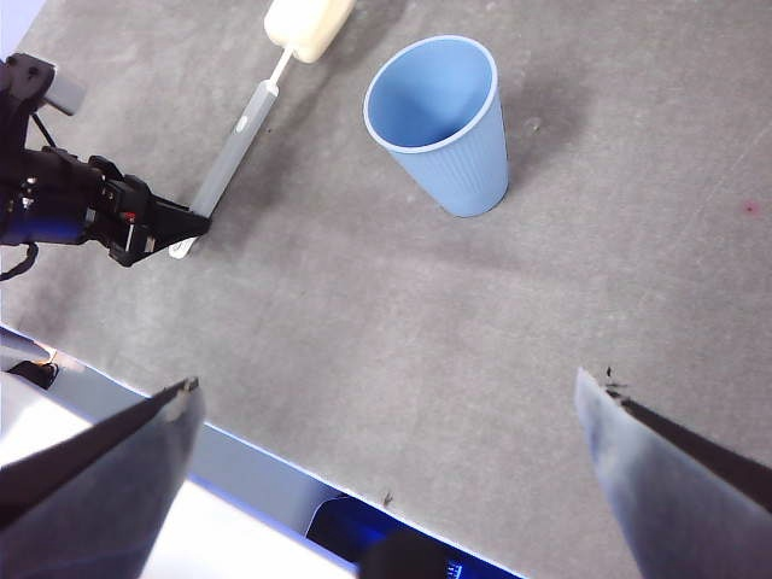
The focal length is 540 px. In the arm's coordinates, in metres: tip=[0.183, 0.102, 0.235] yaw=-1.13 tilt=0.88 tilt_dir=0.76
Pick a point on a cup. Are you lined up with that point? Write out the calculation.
Cup: pixel (440, 121)
Spot straight below the gripper: (523, 489)
Gap right in the image ≈ -0.029 m
Gap up in the image ≈ 0.249 m
Image right, in the arm's axes = (cos(yaw), sin(yaw)) = (cos(-1.13), sin(-1.13)) = (0.427, -0.904)
Image up, in the arm's axes = (-sin(yaw), cos(yaw)) = (0.904, 0.427)
Move = gap right × image right + gap up × image up = -0.029 × (0.427, -0.904) + 0.249 × (0.904, 0.427) = (0.213, 0.133) m
Target = tip + move = (0.183, 0.102) + (0.213, 0.133) = (0.396, 0.235) m
Distance to move = √(0.213² + 0.133²) = 0.251 m
Lined up (within 0.02 m)? 0.251 ≥ 0.02, so no
